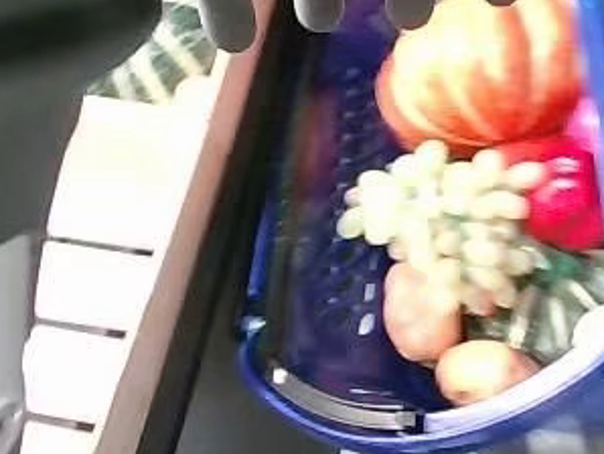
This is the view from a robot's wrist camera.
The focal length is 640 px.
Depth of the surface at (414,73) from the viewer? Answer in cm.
55.3 centimeters.

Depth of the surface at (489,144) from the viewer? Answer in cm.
56.6 centimeters.

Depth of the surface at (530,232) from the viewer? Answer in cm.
50.0 centimeters.

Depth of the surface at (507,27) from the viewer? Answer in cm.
50.9 centimeters.

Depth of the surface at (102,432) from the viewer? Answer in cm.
40.7 centimeters.

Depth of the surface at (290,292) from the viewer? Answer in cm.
51.1 centimeters.

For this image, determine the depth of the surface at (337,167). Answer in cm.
60.4 centimeters.

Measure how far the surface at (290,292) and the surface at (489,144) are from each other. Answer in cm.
22.3 centimeters.

